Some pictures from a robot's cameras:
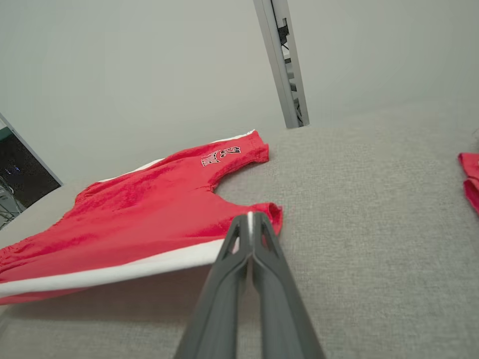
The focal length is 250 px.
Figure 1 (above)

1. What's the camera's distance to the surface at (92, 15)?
26.0 inches
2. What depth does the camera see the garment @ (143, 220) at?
10.9 inches
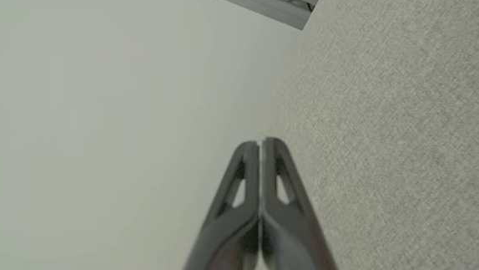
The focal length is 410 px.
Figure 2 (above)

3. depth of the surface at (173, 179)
33.7 inches
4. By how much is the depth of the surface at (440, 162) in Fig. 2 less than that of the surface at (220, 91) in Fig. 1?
20.5 inches
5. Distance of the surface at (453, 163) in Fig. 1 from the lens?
8.6 inches
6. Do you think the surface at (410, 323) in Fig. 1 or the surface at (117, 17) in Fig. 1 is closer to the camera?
The surface at (410, 323) in Fig. 1
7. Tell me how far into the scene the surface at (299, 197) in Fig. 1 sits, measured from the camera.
9.8 inches
